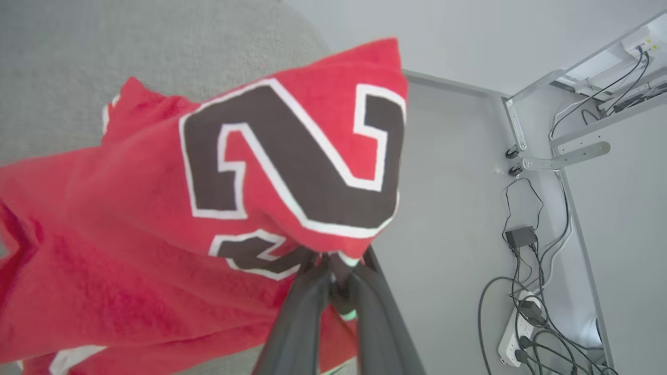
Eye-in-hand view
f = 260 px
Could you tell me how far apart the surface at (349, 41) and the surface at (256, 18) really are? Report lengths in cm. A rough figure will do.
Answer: 44 cm
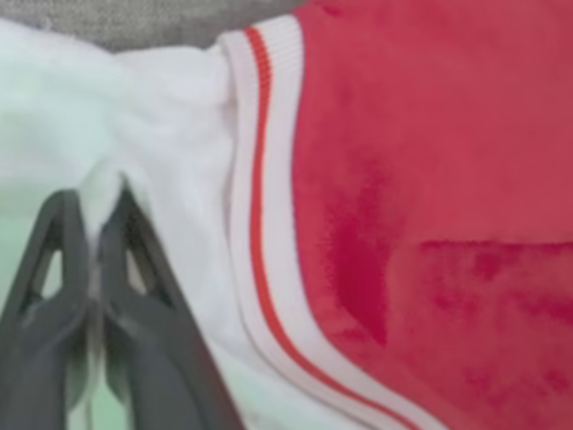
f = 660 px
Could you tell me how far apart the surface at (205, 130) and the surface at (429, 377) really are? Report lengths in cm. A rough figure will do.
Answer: 6 cm
